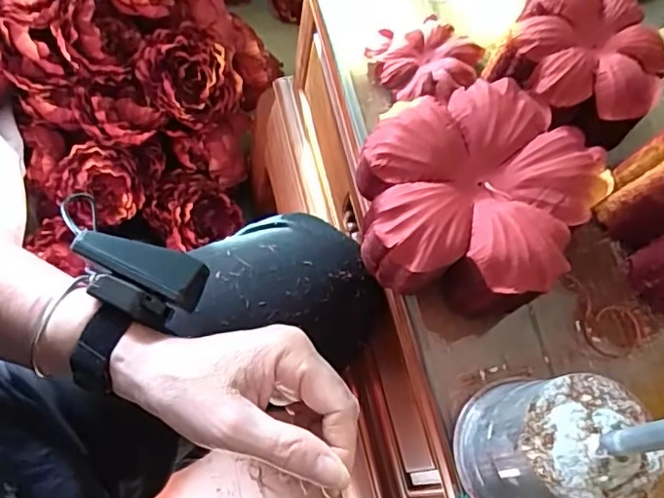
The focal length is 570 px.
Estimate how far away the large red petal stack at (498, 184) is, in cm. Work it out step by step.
Edges: (358, 187), (610, 187)
Actual size ≈ 15.5 cm
Apparent size = 610 - 358 = 252 px
Distance = focal length * actual size / apparent size = 570 * 15.5 / 252 = 35.1 cm
